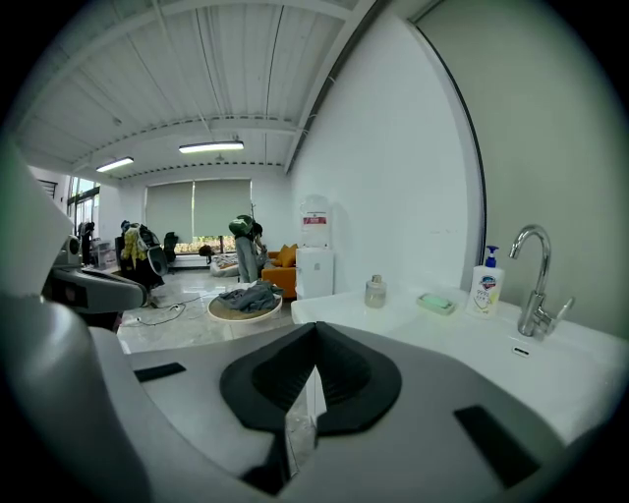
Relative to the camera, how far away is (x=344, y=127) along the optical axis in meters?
1.053

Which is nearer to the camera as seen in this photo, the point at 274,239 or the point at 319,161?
the point at 319,161

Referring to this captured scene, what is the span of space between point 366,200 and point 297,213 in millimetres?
2256

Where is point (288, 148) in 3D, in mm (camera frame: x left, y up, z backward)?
(629, 2332, -2969)

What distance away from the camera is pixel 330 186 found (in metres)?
1.386

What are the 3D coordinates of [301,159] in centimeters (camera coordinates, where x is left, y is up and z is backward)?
(28.2, 173.9, -255.7)

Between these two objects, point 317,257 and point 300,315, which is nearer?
point 300,315

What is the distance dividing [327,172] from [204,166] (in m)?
3.995

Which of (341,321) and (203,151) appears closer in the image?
(341,321)

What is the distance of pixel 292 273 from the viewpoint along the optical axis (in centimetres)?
188.6

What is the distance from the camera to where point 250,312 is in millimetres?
953

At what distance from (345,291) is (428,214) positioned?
33.52 inches

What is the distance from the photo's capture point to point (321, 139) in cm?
156.0

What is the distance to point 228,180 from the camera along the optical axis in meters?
3.615

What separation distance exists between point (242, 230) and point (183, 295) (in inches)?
63.08

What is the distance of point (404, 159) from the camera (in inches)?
22.70

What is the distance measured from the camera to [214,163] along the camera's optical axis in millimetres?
3281

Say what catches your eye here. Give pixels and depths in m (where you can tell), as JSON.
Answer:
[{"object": "bottle", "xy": [374, 291], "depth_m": 0.437}, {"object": "white desk", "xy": [473, 335]}, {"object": "tap", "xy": [539, 295]}, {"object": "green soap dish", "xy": [435, 303], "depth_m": 0.392}, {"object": "pump dispenser", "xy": [486, 285]}]
